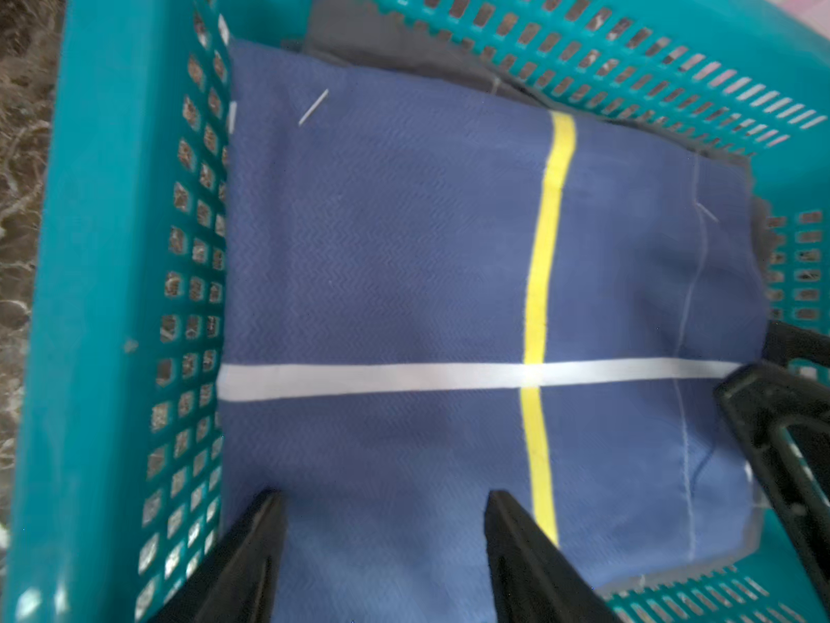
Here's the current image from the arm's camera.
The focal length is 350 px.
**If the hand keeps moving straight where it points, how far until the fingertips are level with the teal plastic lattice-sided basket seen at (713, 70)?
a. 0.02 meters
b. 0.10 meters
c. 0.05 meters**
b.

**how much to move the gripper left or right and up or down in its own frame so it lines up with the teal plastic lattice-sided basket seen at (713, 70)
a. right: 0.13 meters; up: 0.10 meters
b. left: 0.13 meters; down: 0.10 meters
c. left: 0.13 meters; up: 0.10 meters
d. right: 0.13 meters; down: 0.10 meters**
a.

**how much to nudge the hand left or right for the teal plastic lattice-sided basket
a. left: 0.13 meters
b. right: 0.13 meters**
b.

